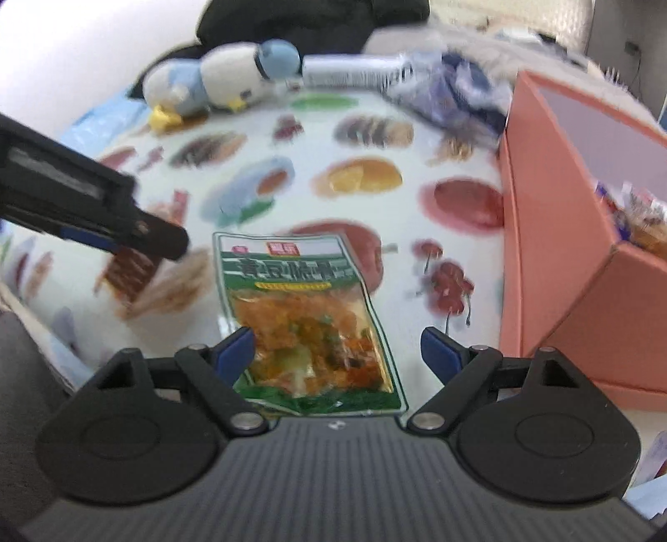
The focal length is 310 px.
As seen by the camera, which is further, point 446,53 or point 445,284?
point 446,53

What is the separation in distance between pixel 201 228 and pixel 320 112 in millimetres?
269

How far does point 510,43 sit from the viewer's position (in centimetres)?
67.7

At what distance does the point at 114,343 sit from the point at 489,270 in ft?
0.971

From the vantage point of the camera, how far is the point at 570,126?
0.964 ft

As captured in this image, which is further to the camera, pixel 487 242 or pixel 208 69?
pixel 208 69

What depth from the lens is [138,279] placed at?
5.89 inches

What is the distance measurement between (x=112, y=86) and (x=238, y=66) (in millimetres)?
1173

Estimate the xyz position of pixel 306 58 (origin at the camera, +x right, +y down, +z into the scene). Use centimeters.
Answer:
(-5.7, -35.5, 46.9)

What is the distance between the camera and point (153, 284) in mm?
216

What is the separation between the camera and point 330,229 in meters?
0.258

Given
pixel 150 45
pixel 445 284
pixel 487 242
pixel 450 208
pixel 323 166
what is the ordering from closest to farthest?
pixel 445 284
pixel 487 242
pixel 450 208
pixel 323 166
pixel 150 45

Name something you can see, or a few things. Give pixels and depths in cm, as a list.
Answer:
- orange box [555,259]: 12.9 cm

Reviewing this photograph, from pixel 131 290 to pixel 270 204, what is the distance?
6.28 inches

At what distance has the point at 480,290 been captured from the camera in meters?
0.214

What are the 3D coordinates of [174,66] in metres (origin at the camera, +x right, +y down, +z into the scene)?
(-0.259, -0.303, 0.372)

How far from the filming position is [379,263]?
0.232m

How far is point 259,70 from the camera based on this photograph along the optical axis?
39.5cm
